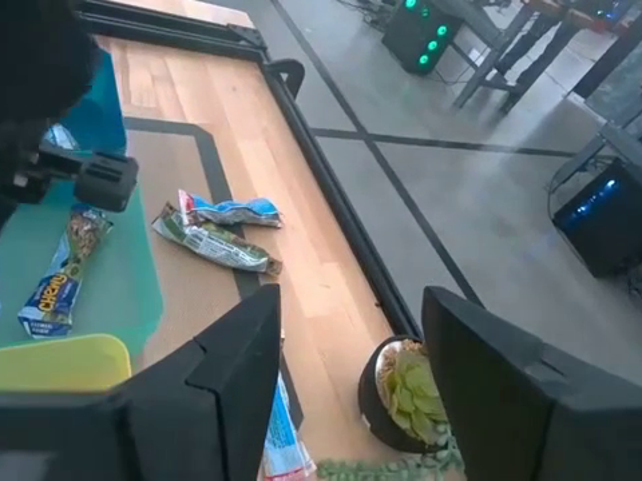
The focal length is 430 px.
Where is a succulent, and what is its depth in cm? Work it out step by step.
Pixel: (405, 381)
Edges: (395, 352), (425, 442)
Apparent size = sqrt((425 - 395)^2 + (442 - 352)^2) = 95 px
Physical size: about 7.5 cm
Distance from the camera = focal length * physical size / apparent size = 430 * 7.5 / 95 = 33.9 cm
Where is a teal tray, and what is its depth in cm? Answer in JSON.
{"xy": [121, 302], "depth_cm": 37.9}
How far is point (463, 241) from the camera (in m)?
2.300
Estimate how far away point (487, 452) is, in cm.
7.4
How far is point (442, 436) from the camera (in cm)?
34.1
